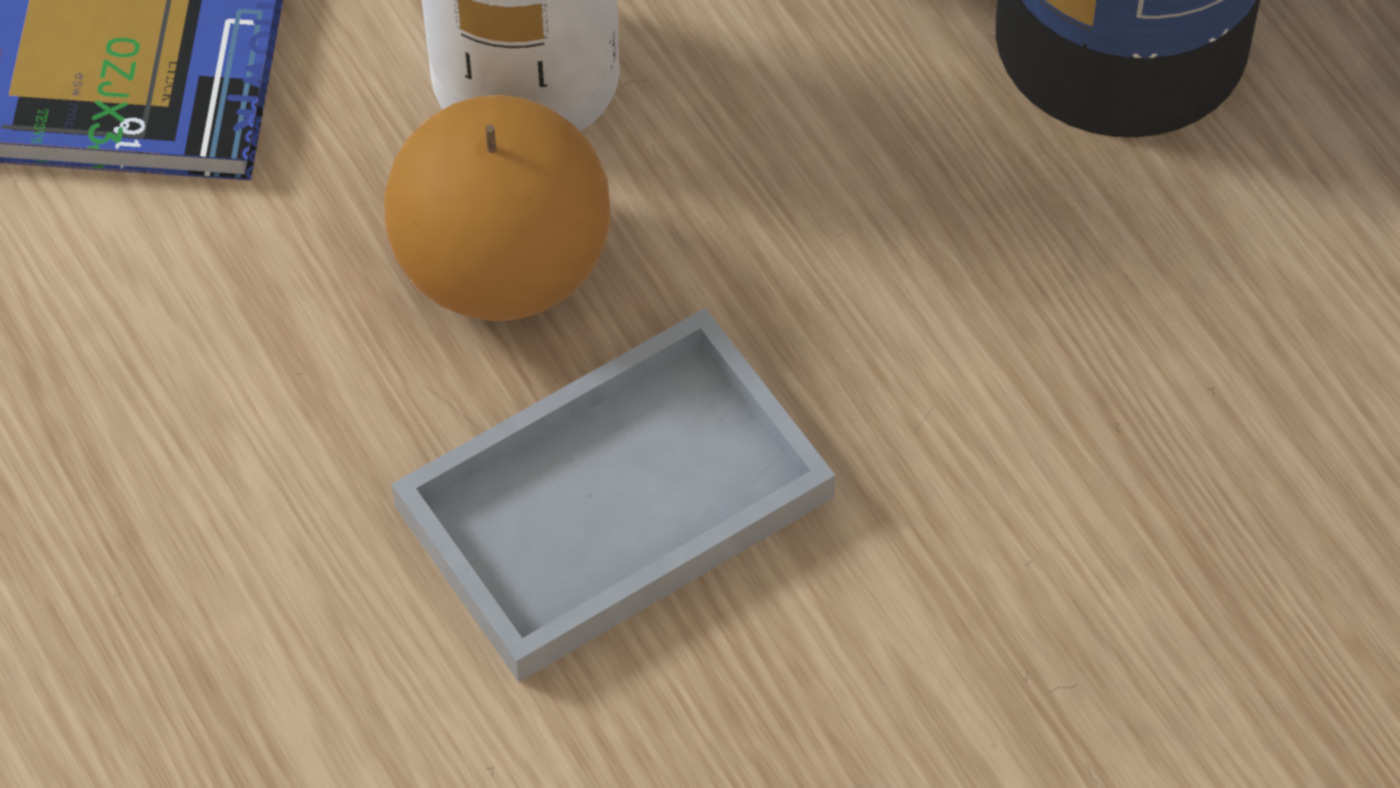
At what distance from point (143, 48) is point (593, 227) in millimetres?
159

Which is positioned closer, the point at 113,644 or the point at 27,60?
the point at 113,644

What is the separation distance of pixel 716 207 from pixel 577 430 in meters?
0.086

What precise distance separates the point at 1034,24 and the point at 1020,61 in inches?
0.90

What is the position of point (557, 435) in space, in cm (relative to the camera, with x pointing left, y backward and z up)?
(4.0, -103.8, -1.2)

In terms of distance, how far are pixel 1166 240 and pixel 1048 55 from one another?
2.48 inches

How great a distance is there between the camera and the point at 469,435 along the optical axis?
3.416 feet

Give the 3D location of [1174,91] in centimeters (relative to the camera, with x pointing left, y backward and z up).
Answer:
(-13.7, -107.4, 8.7)

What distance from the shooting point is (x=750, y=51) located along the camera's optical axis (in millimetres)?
1108

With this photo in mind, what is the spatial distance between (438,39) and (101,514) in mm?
166

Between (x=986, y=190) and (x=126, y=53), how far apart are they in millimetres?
255

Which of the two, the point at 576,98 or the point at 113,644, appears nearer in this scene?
the point at 113,644

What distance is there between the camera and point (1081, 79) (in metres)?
1.073

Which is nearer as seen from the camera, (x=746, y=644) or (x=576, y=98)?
(x=746, y=644)

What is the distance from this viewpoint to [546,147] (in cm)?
102.3

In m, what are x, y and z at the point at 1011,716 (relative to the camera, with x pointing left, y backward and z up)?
(-0.083, -0.996, -0.086)

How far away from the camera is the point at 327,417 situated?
1.045 metres

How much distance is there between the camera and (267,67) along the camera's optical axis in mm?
1104

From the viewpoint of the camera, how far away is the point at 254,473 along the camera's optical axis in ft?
3.397

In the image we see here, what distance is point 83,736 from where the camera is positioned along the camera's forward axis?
0.995 m

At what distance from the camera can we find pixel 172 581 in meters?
1.018
